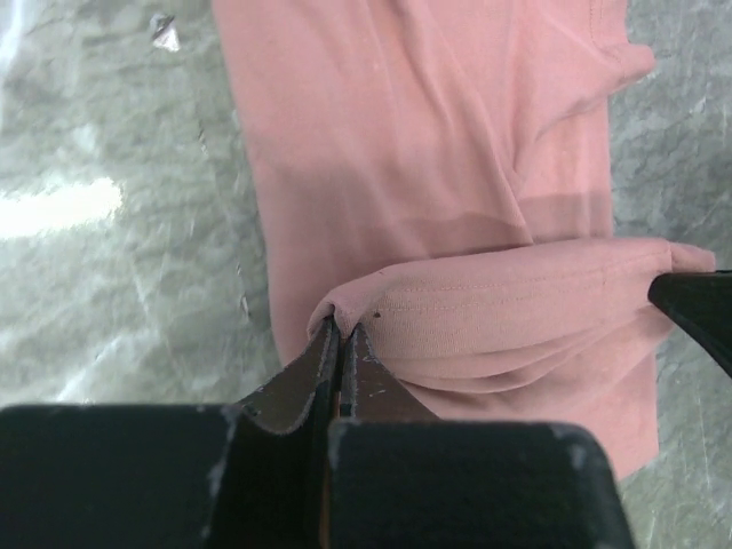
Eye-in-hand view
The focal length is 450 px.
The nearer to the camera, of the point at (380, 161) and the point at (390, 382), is the point at (390, 382).
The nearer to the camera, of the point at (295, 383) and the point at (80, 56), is the point at (295, 383).
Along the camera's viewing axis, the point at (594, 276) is 0.18 meters out.
